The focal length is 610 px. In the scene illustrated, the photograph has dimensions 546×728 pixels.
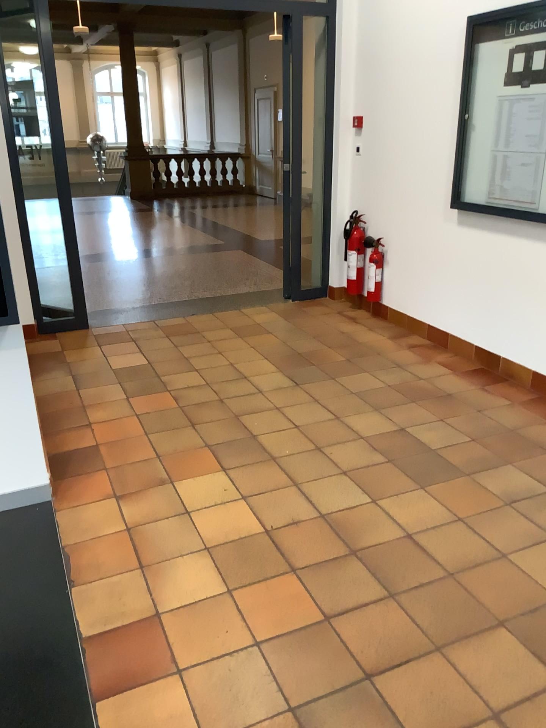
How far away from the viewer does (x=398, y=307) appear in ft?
15.8

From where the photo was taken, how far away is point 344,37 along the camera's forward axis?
16.3 feet

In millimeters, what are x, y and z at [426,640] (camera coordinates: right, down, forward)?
(482, 885, 1887)

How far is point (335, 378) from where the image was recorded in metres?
3.84

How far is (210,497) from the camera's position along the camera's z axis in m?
2.62

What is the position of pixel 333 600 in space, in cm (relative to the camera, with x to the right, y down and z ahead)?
(21, 83, 205)

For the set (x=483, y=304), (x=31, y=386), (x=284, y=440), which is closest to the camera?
(x=284, y=440)

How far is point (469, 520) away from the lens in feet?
8.07

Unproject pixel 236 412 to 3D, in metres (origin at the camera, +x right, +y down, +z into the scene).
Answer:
(-0.20, 0.32, 3.40)

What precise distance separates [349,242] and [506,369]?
171cm

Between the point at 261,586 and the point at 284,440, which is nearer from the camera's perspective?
the point at 261,586

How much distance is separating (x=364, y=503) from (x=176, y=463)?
2.98 ft

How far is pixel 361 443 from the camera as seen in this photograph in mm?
3064

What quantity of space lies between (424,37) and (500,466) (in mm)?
2930

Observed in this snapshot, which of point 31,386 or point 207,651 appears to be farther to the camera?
point 31,386

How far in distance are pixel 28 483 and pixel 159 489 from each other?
0.55m

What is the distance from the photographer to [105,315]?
495cm

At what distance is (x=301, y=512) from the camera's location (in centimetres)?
253

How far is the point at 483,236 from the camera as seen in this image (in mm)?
3820

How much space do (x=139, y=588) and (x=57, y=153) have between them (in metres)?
3.33

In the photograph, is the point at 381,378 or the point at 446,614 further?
the point at 381,378

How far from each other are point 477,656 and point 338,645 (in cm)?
42

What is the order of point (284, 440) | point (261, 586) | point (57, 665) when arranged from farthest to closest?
point (284, 440)
point (261, 586)
point (57, 665)
